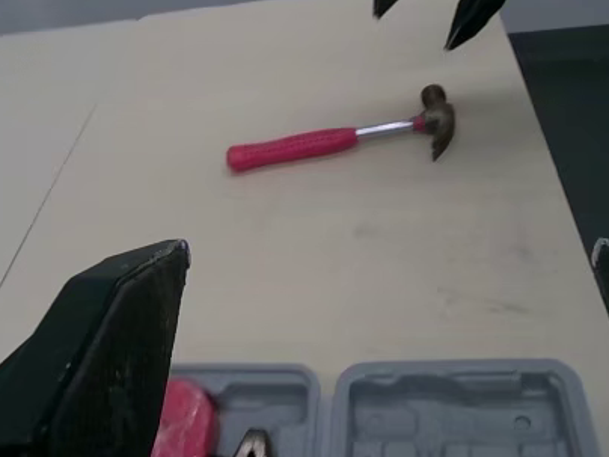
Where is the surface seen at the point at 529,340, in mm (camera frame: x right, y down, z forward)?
(124, 61, 321)

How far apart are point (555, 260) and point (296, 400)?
178 millimetres

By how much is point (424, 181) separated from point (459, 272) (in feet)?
0.282

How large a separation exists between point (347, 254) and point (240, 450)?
14.7cm

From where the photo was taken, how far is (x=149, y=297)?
3.32 inches

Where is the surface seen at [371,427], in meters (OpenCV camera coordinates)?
(0.034, 0.099, 0.300)

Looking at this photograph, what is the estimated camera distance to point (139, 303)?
0.262ft

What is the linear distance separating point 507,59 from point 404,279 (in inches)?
10.14

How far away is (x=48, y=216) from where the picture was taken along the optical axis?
1.566 feet

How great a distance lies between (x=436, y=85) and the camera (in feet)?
1.550

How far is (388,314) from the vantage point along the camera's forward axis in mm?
350

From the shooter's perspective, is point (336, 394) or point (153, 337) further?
point (336, 394)

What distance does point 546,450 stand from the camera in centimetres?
26.9

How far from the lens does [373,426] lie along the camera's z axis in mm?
300

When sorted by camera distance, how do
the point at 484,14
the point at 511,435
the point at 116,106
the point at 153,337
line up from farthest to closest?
1. the point at 116,106
2. the point at 484,14
3. the point at 511,435
4. the point at 153,337

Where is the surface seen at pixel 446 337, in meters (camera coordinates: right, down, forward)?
(0.080, 0.061, 0.332)

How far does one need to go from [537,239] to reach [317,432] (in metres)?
0.187

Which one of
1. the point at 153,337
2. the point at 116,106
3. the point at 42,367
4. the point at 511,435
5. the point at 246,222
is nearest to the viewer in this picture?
the point at 42,367

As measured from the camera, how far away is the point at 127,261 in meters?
0.086

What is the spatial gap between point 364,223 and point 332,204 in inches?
1.22

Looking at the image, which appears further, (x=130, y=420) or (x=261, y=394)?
(x=261, y=394)

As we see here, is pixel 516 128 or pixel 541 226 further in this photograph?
pixel 516 128

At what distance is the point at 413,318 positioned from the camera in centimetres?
34.6
